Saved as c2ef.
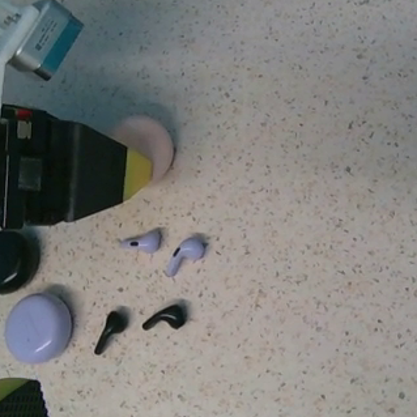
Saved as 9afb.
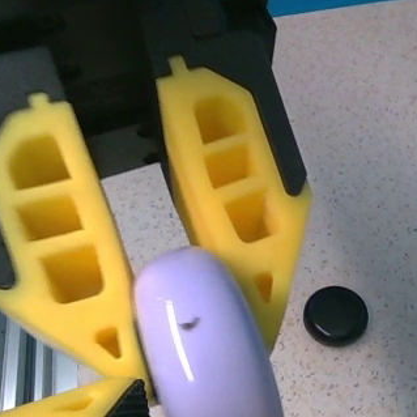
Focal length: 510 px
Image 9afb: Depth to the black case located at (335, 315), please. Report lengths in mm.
383 millimeters

